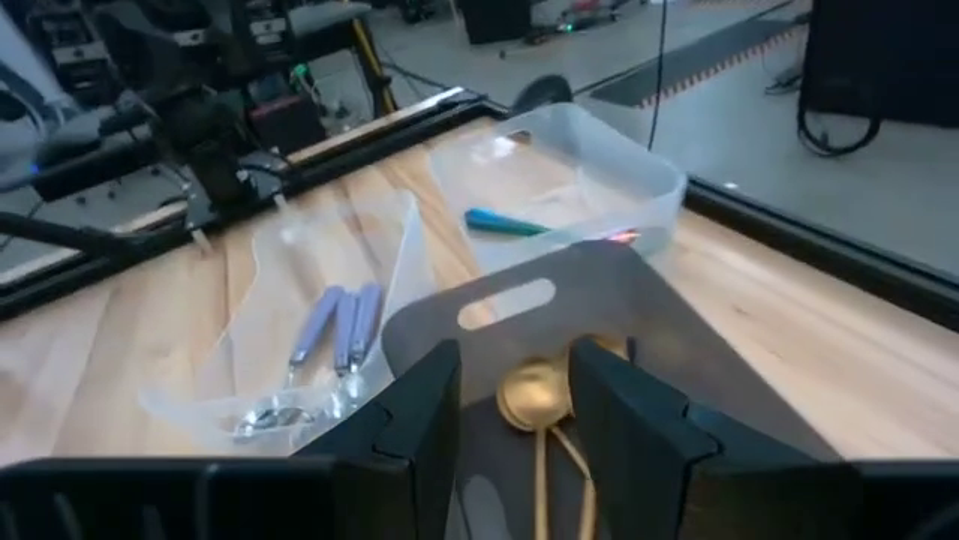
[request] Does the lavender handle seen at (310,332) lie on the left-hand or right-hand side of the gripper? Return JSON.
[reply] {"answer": "left"}
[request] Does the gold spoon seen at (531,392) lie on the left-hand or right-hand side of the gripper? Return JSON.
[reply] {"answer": "right"}
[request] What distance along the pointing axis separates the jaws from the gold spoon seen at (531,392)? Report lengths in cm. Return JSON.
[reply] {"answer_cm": 14.3}
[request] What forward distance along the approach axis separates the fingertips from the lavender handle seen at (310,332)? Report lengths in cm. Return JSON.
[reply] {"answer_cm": 25.8}
